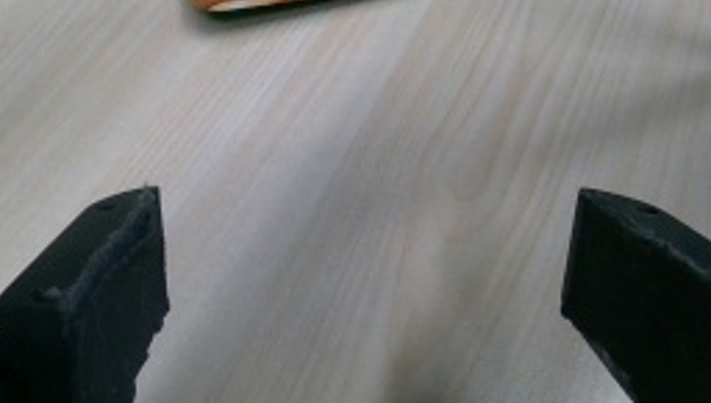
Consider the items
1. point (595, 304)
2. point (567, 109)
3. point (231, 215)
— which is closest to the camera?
point (595, 304)

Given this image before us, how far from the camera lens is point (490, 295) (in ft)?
0.490

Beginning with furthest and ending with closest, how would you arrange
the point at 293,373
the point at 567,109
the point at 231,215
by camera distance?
1. the point at 567,109
2. the point at 231,215
3. the point at 293,373

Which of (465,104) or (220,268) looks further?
(465,104)

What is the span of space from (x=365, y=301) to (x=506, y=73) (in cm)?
8.9

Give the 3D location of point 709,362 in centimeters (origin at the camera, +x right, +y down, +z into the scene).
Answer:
(4.1, 1.9, 7.3)

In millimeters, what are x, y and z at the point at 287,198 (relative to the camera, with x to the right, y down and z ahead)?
(-19, -1, 163)

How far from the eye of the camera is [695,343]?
0.076 meters

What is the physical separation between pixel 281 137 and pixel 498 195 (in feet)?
0.206

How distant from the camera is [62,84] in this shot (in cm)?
18.3

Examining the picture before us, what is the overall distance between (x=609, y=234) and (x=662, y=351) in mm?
18

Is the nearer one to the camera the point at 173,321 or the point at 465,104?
the point at 173,321

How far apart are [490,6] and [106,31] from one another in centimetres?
13.0

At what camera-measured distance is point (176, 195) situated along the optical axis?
16.1 cm

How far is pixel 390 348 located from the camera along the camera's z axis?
0.141 m

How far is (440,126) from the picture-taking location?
0.585 ft

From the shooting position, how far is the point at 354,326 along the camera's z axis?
14.4 cm

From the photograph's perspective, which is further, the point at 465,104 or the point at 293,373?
the point at 465,104

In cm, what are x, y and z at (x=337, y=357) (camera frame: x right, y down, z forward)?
(-0.4, 3.6, 13.9)

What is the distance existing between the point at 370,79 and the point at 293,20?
0.121ft

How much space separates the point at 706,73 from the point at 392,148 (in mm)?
104

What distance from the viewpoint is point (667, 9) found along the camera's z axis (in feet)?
0.690

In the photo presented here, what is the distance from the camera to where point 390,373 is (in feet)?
0.453
